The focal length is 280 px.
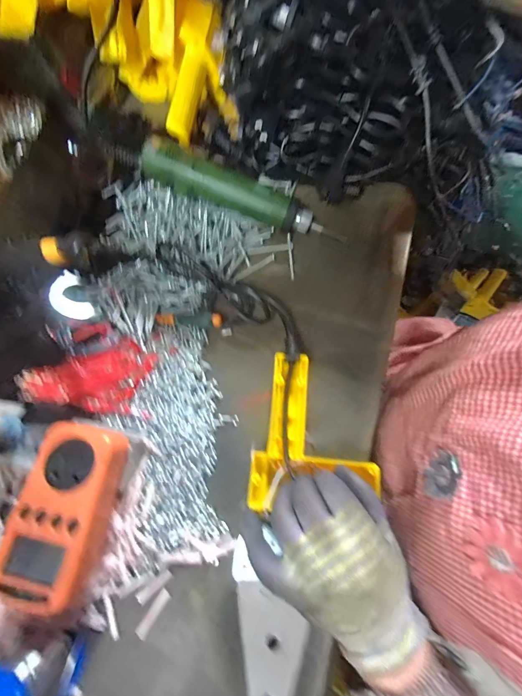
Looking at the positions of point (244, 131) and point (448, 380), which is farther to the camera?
point (244, 131)

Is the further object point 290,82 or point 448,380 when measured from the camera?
point 290,82

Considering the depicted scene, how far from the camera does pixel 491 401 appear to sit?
198mm

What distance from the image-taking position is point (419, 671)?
17.7 centimetres

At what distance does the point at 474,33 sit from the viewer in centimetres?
31.1

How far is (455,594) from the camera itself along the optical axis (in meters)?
0.181

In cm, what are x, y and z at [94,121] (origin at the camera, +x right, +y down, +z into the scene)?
(-23.5, -31.8, 40.4)

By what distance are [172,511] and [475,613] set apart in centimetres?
23.5

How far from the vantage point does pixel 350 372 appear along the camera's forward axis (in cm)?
30.0

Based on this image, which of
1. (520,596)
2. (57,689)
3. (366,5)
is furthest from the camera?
(366,5)

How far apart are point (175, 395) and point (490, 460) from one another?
0.268m

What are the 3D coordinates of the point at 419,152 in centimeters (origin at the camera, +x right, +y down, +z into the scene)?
(18.2, -22.4, 32.8)

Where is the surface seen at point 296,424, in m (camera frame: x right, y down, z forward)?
(0.035, 0.075, 0.266)

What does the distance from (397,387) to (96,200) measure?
1.387 feet

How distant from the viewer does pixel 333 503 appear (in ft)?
0.643

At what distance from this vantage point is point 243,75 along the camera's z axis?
0.295 meters

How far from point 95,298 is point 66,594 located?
267mm

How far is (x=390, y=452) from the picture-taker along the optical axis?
0.284 m

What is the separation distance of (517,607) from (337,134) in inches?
16.59

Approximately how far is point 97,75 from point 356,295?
0.442m

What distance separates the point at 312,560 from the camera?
0.177 metres

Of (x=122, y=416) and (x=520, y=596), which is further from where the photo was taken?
(x=122, y=416)

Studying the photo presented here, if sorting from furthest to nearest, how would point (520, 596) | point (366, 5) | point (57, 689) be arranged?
point (366, 5) > point (57, 689) > point (520, 596)
